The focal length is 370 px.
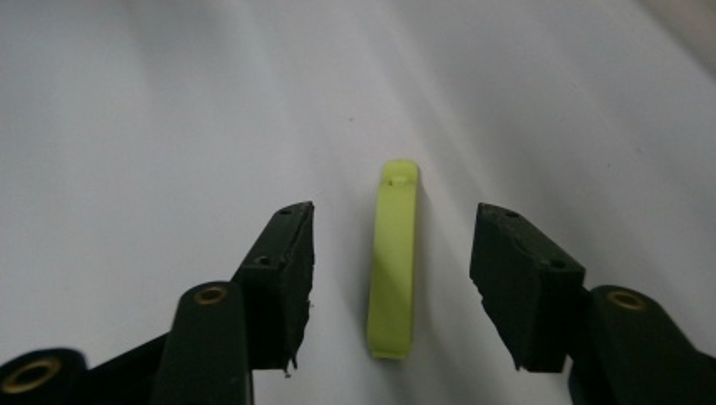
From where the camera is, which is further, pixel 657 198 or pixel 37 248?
pixel 37 248

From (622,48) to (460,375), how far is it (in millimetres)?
142

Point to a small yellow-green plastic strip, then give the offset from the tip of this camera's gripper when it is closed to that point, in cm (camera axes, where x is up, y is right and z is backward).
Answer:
(392, 253), offset (-1.1, 0.3, -1.2)

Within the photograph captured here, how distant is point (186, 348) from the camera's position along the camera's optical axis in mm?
53

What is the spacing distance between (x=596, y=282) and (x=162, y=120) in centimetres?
18.2

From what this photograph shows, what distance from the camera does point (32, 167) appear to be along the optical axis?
0.164 m

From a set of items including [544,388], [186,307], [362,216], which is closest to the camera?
[186,307]

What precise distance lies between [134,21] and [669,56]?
24.5cm

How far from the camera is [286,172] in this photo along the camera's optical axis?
0.146m

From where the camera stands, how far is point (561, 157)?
5.26 inches

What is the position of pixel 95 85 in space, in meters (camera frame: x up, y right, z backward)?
(0.057, -0.127, -0.177)

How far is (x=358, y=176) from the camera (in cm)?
14.2

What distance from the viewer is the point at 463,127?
0.143m

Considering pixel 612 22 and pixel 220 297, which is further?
pixel 612 22

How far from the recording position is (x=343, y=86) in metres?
0.157

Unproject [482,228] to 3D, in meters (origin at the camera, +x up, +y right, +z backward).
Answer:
(-0.007, 0.031, -0.091)

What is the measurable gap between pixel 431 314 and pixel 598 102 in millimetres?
103

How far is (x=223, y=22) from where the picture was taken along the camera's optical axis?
180 millimetres
